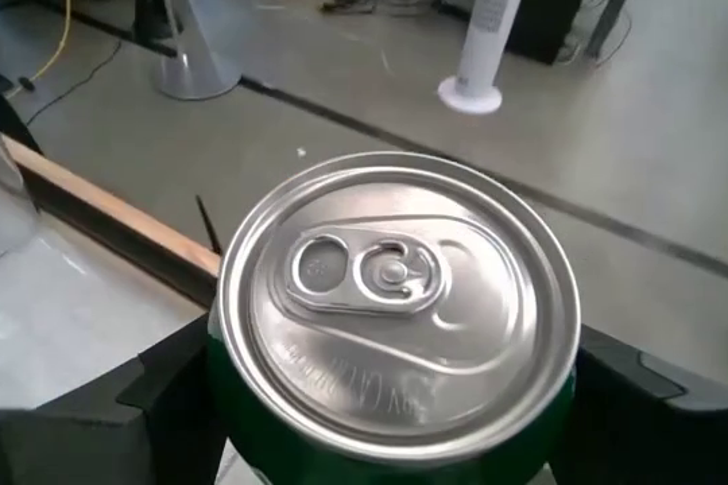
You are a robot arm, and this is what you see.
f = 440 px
1. distance camera the green can at pixel (395,338)
[inches] Answer in a sentence.
It's 2.8 inches away.
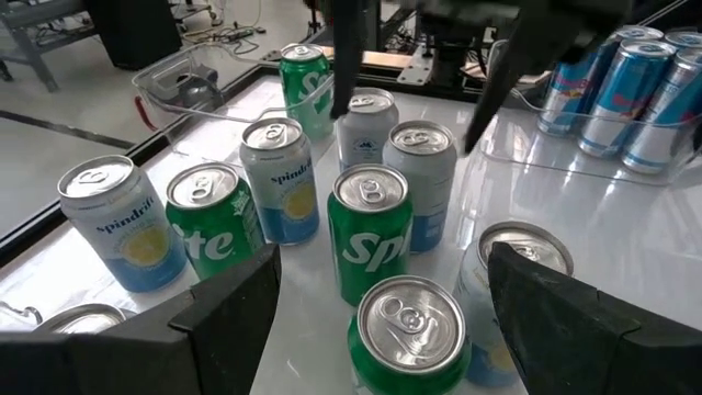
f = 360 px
2. distance camera the green can
[inches] Answer in a sentence.
It's 7.1 inches away.
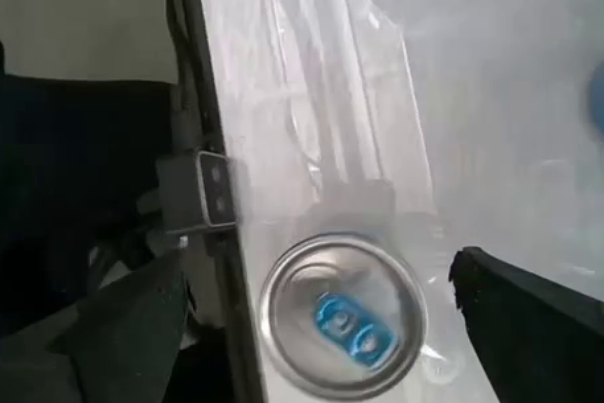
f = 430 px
3. distance camera the dark frame rail at pixel (198,73)
[inches] Answer in a sentence.
It's 11.2 inches away.
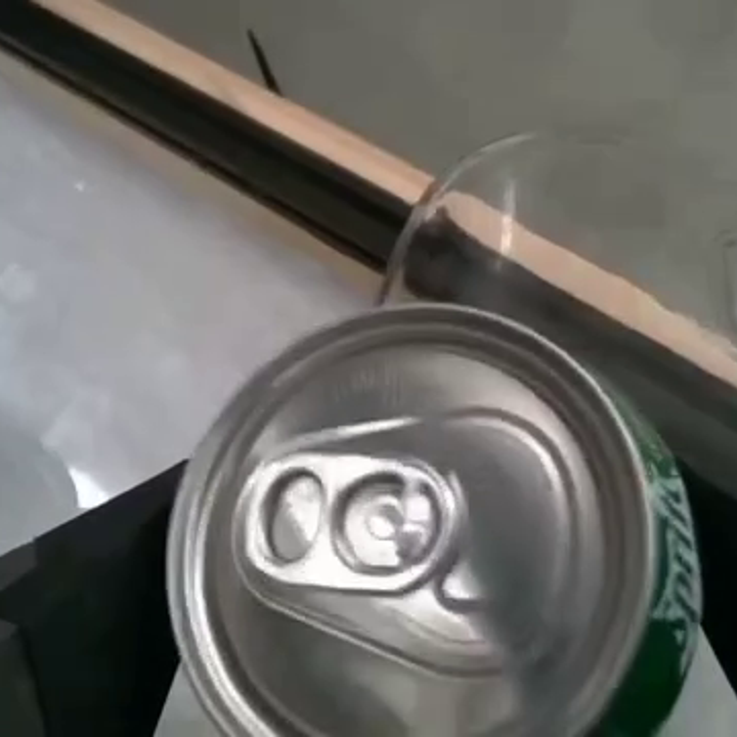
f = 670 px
4. distance camera the green can at pixel (412,543)
[inches] Answer in a sentence.
It's 2.9 inches away.
